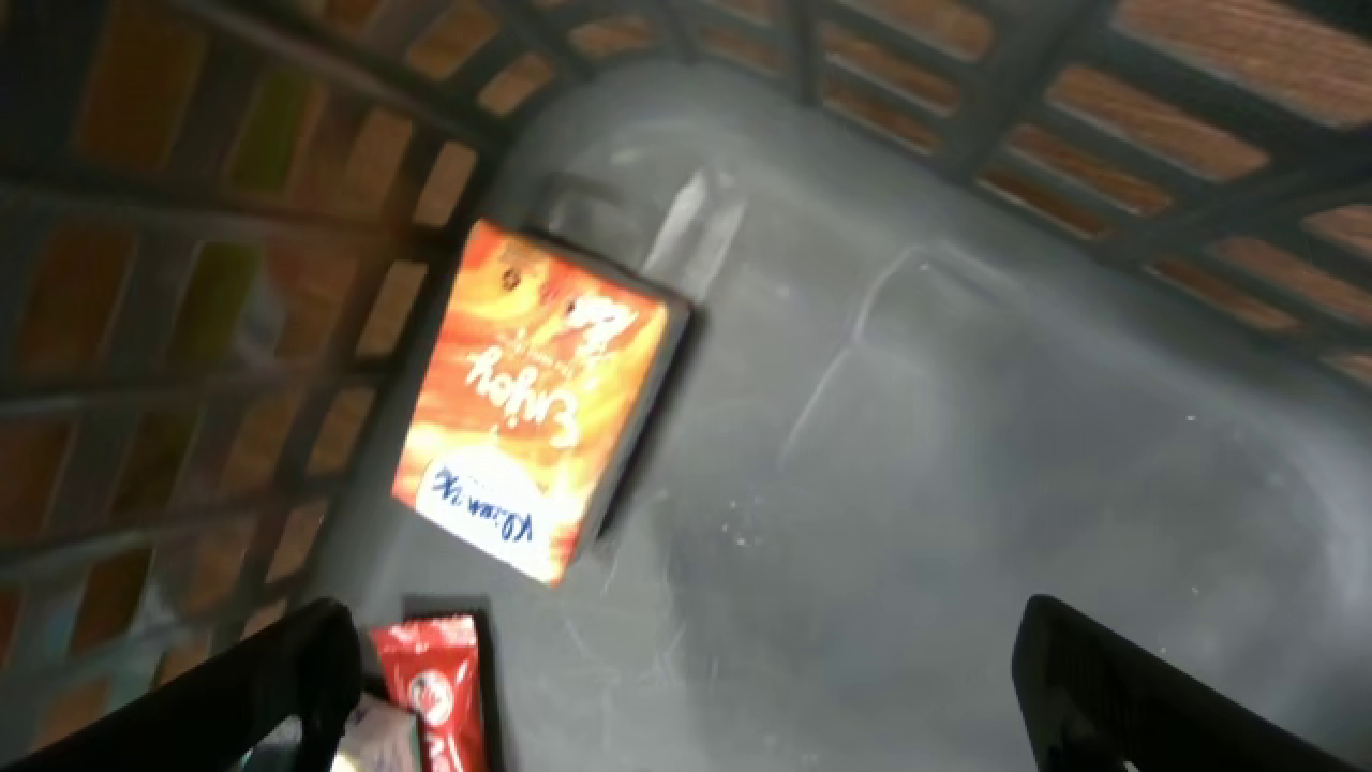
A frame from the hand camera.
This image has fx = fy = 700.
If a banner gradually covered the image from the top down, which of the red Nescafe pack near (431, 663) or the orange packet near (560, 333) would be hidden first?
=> The orange packet
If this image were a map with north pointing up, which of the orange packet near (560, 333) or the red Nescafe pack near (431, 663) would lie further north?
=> The orange packet
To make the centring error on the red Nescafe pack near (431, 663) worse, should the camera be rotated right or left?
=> Right
